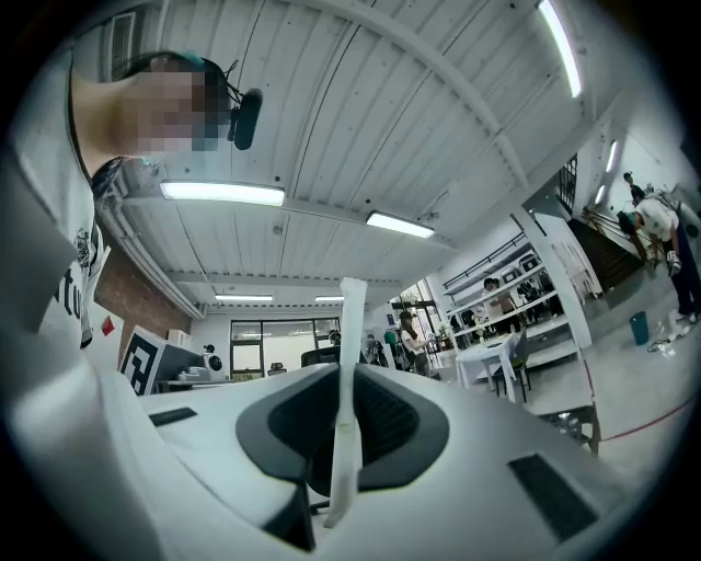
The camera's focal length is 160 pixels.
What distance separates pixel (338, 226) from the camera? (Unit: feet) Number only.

7.1

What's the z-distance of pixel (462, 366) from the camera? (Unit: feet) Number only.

4.8

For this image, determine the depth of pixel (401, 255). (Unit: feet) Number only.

10.5

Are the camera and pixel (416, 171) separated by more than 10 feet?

no

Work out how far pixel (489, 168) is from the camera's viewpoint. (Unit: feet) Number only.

5.2

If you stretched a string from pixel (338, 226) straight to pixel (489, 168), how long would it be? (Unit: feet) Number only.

7.3

